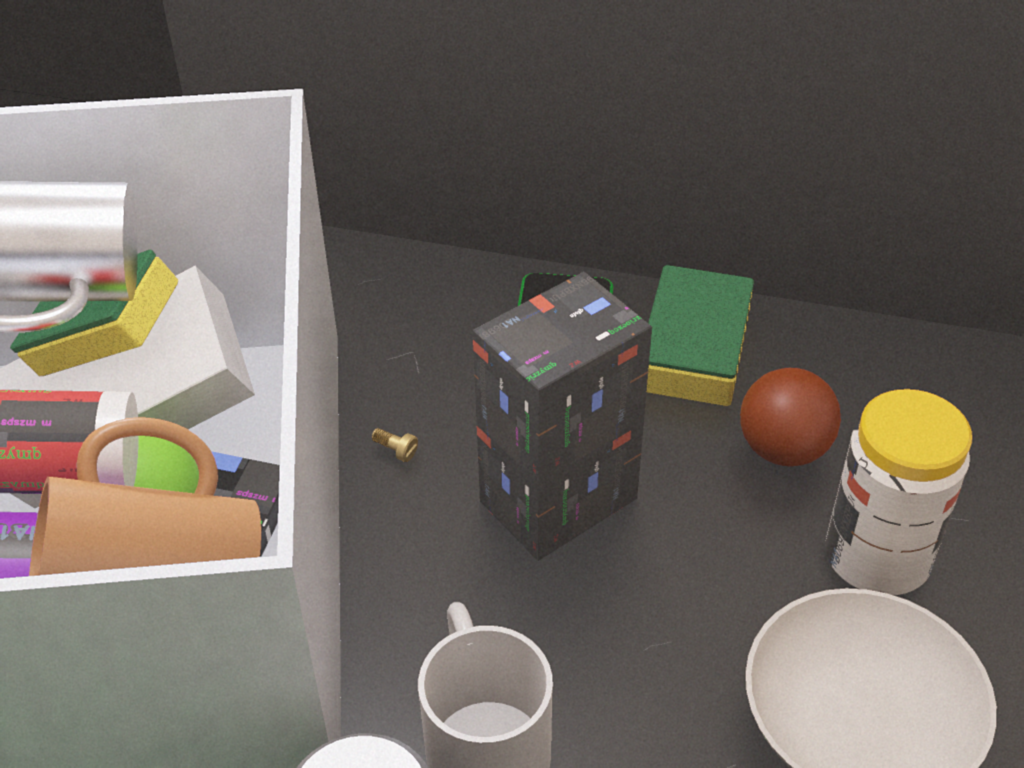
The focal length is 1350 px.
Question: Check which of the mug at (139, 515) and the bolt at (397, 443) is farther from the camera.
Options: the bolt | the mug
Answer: the bolt

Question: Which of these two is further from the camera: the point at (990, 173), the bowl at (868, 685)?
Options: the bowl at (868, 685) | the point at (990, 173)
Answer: the point at (990, 173)

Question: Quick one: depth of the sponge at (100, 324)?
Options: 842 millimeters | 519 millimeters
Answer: 842 millimeters

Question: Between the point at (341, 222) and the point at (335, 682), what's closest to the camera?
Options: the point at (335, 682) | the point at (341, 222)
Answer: the point at (335, 682)

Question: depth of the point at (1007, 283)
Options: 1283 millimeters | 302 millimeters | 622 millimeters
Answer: 1283 millimeters

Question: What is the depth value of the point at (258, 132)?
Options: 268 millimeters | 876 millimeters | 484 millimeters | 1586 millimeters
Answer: 876 millimeters

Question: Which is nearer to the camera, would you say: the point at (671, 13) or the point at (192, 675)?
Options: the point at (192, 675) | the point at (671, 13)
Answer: the point at (192, 675)

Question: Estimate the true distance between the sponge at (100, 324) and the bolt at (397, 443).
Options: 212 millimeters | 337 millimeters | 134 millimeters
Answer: 212 millimeters

